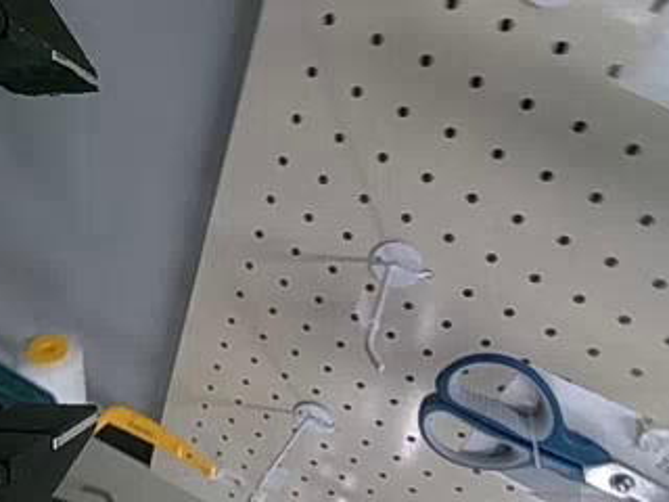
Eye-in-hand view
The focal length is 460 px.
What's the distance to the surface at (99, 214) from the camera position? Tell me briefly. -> The depth of the surface at (99, 214) is 39.2 cm.
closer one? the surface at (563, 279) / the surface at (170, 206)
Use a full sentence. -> Checking the surface at (563, 279) against the surface at (170, 206), the one with less depth is the surface at (563, 279).
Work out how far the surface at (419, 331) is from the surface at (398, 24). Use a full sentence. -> The distance separating the surface at (419, 331) and the surface at (398, 24) is roughly 19.6 cm.
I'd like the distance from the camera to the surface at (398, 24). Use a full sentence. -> Looking through the camera, the surface at (398, 24) is about 24.3 cm away.
